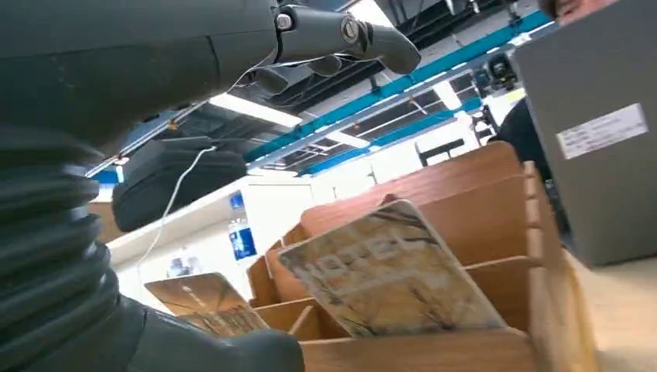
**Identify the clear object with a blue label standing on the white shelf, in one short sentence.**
It is a plastic water bottle.

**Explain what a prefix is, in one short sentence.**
A prefix is a group of letters added to the start of a word to change its meaning.

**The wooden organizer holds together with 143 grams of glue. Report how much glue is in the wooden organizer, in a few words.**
143 grams

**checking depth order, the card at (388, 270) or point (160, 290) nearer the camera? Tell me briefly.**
Going with the card at (388, 270).

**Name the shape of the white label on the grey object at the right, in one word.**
Rectangle

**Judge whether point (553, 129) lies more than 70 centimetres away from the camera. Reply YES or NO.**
NO

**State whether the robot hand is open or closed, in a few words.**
It is open.

